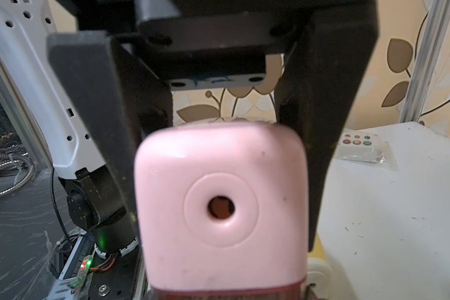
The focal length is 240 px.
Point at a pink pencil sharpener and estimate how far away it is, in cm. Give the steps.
Location: (222, 186)
Endpoints: (142, 247), (307, 237)
Size in the image = √((307 − 142)² + (247 − 237)²) = 165 px
Actual size ≈ 5.1 cm
Depth = focal length × actual size / size in the image = 240 × 5.1 / 165 = 7.4 cm
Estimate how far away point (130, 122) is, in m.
0.081
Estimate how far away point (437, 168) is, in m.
0.506
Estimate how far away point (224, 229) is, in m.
0.071
